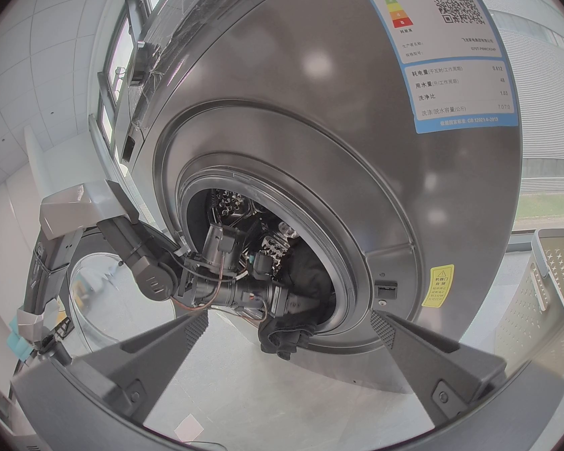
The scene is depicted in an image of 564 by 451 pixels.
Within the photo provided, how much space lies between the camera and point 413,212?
3.70 inches

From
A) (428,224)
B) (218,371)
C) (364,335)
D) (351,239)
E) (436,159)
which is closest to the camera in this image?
(436,159)

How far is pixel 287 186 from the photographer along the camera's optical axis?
5.63 inches

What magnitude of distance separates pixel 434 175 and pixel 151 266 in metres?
0.281

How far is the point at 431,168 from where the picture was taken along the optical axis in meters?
0.075

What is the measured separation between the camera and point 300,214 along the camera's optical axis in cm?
14.9

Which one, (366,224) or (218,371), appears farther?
(218,371)

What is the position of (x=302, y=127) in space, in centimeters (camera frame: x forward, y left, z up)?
(10.3, -1.3, 6.4)

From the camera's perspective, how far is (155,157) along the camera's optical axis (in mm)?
217

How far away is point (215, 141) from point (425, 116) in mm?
163

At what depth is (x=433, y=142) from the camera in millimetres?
68

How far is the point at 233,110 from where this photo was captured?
0.391 feet

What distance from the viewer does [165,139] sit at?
0.183 m

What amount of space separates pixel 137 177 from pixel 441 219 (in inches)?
18.71

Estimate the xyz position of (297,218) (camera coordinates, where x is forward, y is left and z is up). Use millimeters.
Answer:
(152, -14, 7)

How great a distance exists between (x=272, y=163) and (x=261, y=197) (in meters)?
0.035

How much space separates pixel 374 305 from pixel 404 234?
0.327 ft

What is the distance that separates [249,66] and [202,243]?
313mm

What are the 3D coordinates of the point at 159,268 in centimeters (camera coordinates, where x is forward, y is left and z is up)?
(18.8, 15.3, -5.4)

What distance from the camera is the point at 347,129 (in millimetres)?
89

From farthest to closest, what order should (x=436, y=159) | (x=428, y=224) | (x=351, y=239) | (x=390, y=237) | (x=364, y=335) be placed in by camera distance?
(x=364, y=335), (x=351, y=239), (x=390, y=237), (x=428, y=224), (x=436, y=159)

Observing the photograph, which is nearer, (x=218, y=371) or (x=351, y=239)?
(x=351, y=239)
